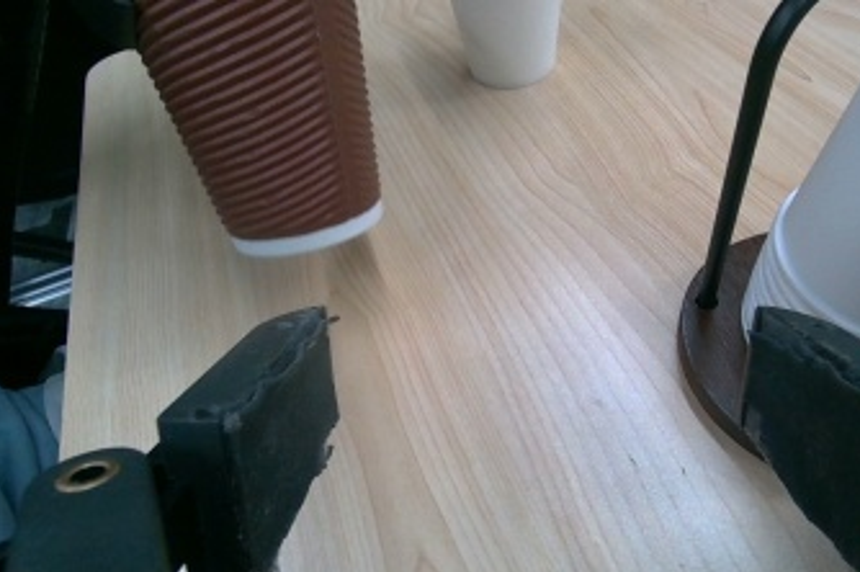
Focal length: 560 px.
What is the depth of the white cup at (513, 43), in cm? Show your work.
Actual span ≈ 5.3 cm
Opposite edges: (464, 43), (554, 43)
Span in the image = 554 - 464 = 90 px
Distance from the camera = focal length × actual span / span in the image = 560 × 5.3 / 90 = 33.0 cm
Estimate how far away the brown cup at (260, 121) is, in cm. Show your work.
Actual span ≈ 6.4 cm
Opposite edges: (180, 132), (366, 107)
Span in the image = √((366 - 180)² + (132 - 107)²) = 188 px
Distance from the camera = focal length × actual span / span in the image = 560 × 6.4 / 188 = 19.1 cm
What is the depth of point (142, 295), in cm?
27.4
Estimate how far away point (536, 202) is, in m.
0.279
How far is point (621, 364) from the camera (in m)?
0.221
